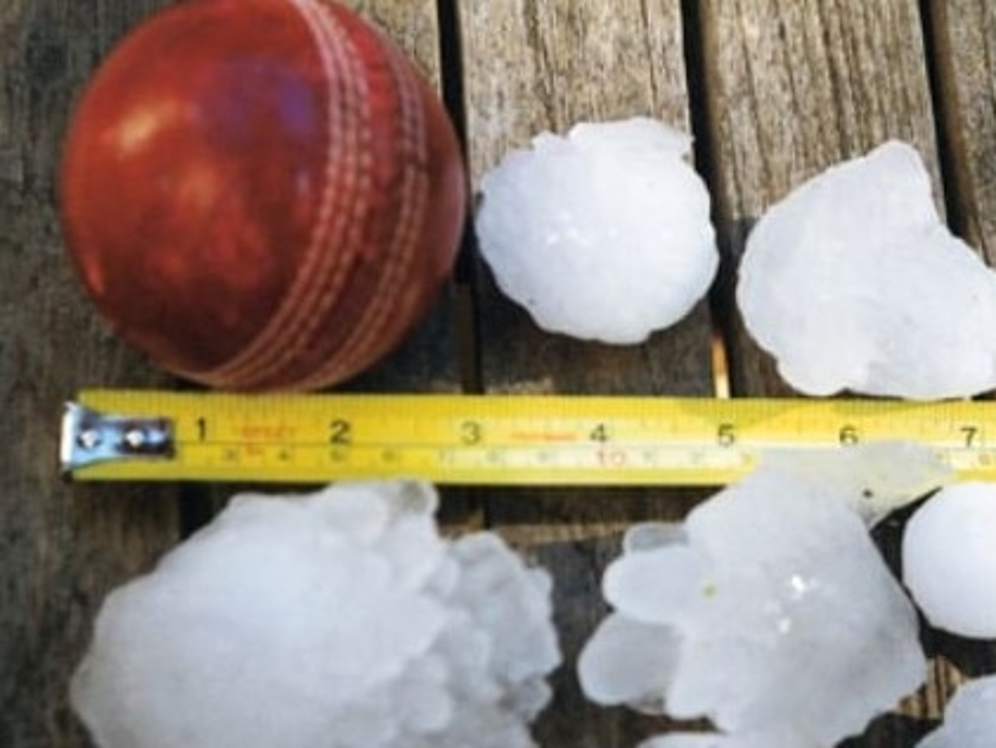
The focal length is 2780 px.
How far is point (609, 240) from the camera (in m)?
0.534
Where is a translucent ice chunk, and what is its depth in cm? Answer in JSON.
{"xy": [322, 654], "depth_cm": 48.8}
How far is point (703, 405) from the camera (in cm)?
54.4
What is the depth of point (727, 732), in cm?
51.4
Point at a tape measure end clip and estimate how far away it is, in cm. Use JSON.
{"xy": [112, 439], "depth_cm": 52.1}
